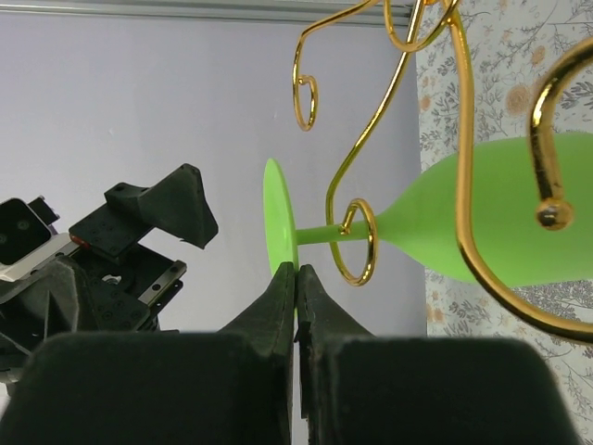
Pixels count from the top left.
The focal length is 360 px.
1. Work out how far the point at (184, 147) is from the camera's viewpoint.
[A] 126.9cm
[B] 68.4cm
[B]
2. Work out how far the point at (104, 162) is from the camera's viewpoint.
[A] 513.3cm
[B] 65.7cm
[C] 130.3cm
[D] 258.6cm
[B]
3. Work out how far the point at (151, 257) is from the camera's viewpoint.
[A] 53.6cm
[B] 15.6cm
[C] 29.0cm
[C]
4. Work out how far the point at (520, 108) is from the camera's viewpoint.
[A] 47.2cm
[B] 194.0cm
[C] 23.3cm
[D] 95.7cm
[A]
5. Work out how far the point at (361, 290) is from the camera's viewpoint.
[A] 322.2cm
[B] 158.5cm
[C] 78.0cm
[C]
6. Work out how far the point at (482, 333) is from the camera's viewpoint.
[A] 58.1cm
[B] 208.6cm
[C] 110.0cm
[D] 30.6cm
[A]
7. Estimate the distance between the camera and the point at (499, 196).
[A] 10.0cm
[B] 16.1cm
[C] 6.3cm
[B]
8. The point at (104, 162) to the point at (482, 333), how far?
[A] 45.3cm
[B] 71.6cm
[B]
